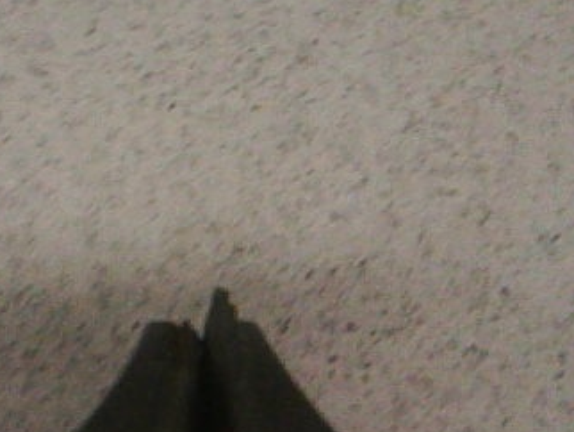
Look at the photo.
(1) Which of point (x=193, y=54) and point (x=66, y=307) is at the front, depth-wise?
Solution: Point (x=66, y=307)
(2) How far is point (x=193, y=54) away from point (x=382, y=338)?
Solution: 4.1 inches
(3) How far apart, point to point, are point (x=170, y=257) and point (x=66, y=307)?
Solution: 1.3 inches
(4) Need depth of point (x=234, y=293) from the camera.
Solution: 9.7 inches
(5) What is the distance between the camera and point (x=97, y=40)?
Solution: 10.5 inches
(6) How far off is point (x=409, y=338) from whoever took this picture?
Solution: 9.9 inches
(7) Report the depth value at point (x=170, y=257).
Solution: 9.7 inches
